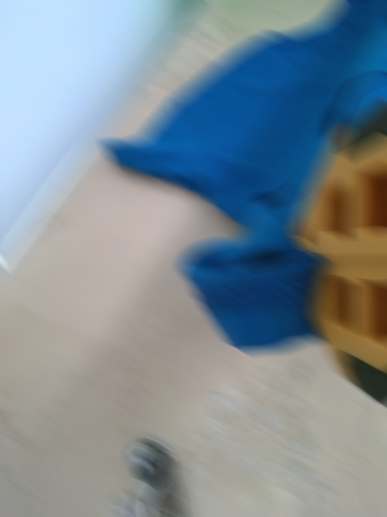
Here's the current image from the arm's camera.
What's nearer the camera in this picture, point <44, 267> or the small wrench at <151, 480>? small wrench at <151, 480>
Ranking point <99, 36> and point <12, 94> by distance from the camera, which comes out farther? point <99, 36>
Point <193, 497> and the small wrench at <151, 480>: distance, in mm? 38
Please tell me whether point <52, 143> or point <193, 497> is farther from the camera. point <52, 143>
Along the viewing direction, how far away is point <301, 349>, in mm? 290
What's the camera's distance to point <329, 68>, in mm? 433
